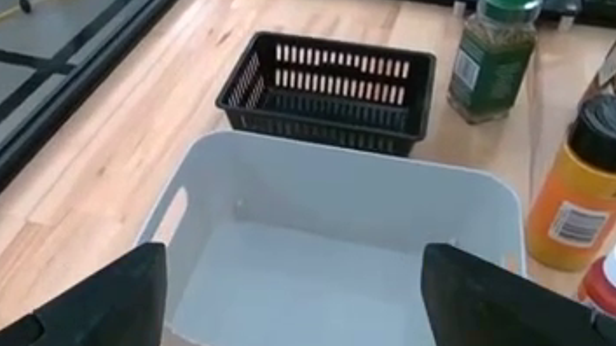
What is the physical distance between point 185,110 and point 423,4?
1.012 feet

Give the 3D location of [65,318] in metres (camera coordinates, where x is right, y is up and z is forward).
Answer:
(-0.032, -0.019, 0.070)

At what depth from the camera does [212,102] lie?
512mm

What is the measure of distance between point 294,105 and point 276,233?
0.143 meters

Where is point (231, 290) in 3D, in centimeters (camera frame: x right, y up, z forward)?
(-5.1, -7.7, 36.5)

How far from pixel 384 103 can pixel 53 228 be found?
0.292m

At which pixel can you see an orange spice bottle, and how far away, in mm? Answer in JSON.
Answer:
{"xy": [583, 187], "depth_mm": 345}

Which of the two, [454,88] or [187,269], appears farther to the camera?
[454,88]

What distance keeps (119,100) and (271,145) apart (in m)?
0.223

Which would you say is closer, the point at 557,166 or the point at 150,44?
the point at 557,166

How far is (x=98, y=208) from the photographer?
414 millimetres

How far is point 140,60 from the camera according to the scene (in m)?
0.558

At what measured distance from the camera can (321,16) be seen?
0.623 metres

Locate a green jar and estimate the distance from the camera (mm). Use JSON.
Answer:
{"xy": [491, 49], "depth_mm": 456}

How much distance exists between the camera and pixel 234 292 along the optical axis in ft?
1.195

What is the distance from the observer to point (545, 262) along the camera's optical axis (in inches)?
15.46

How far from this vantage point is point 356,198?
37.0 cm

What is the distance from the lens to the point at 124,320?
78 mm

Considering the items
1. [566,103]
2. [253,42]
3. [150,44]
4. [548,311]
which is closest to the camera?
[548,311]
